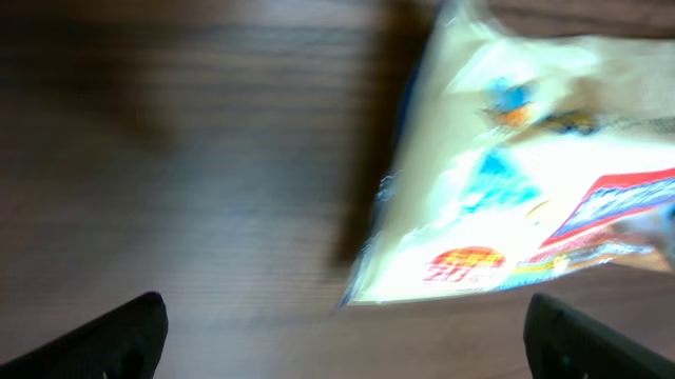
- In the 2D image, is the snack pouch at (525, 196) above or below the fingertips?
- above
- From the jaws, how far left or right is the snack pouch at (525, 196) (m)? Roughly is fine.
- 0.07 m right
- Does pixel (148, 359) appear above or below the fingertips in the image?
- below
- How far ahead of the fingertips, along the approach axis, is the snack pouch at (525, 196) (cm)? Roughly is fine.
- 5 cm
